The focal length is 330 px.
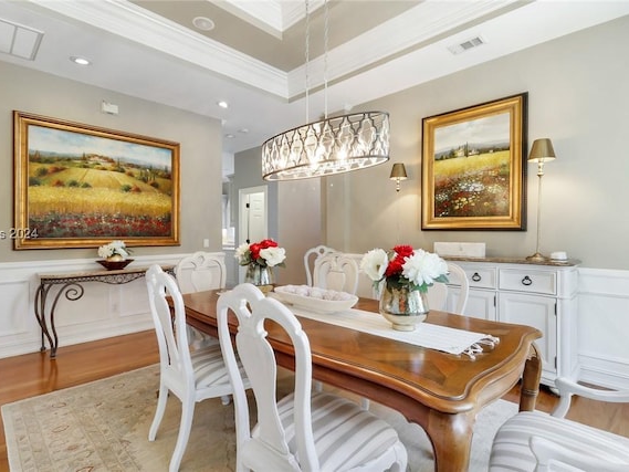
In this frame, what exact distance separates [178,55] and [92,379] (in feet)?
9.70

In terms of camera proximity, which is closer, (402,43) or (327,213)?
(402,43)

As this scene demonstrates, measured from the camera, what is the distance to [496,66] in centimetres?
313

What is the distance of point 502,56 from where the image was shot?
3.08 metres

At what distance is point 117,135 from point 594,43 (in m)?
4.62

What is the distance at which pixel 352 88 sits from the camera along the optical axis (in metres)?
3.79

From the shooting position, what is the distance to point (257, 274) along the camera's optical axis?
2301mm

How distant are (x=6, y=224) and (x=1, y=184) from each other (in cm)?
39

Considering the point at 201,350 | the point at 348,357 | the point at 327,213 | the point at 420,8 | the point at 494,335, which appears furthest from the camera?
the point at 327,213

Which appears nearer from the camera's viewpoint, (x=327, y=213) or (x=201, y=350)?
(x=201, y=350)

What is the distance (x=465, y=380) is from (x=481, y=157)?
8.76 feet

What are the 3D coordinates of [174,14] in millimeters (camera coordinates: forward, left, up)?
(2826, 1211, 1904)

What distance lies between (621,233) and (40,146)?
5.19m

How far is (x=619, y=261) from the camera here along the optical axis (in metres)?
2.57

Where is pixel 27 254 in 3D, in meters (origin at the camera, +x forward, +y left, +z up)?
(3.23, 2.86, -0.19)

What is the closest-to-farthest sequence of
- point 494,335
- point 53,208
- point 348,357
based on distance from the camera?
1. point 348,357
2. point 494,335
3. point 53,208

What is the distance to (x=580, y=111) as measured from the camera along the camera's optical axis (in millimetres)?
2706

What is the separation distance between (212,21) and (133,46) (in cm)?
73

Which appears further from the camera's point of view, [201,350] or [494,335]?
[201,350]

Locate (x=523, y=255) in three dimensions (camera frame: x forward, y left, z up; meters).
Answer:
(3.00, -1.86, -0.18)

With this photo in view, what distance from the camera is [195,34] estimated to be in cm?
311

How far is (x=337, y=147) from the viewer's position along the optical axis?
2.08 m

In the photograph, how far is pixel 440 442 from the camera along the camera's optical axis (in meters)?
0.99
